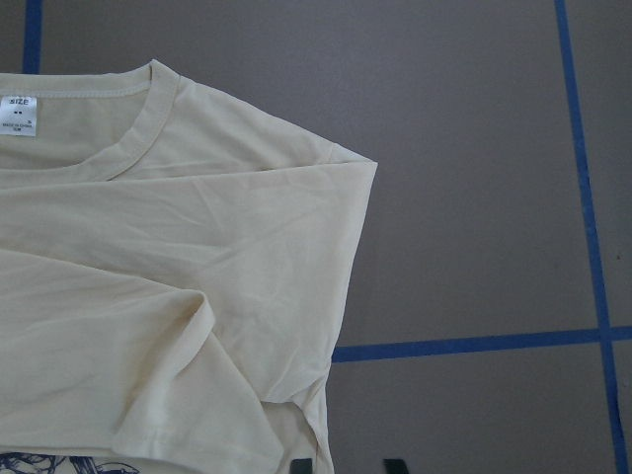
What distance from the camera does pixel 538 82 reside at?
1.193 ft

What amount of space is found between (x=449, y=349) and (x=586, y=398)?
0.109 metres

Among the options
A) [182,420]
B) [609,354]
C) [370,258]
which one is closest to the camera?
[182,420]

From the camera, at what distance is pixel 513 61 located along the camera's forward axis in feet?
1.189

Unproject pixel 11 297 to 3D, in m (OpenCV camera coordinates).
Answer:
(-0.181, 0.034, 0.271)

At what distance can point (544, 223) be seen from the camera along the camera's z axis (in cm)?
34.5

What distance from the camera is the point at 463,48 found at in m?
0.356

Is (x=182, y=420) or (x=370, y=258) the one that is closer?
(x=182, y=420)

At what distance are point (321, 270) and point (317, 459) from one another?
12.0cm

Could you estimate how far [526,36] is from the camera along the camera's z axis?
369 millimetres

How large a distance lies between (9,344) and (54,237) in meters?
0.066

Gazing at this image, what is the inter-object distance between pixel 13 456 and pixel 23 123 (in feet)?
0.655

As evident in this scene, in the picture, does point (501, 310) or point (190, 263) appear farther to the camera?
point (501, 310)

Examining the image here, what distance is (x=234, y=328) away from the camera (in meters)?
0.292

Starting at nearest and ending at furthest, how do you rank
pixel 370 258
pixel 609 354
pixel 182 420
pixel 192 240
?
pixel 182 420 < pixel 192 240 < pixel 370 258 < pixel 609 354

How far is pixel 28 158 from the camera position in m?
0.287

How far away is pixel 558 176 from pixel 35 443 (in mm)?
394

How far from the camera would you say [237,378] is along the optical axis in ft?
0.929

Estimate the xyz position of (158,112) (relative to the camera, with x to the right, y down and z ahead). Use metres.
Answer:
(-0.105, -0.085, 0.306)

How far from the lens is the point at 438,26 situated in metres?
0.356

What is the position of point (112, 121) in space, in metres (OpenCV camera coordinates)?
(-0.134, -0.077, 0.300)

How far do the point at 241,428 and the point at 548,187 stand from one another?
0.280 m

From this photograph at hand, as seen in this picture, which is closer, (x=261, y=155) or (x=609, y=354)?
(x=261, y=155)
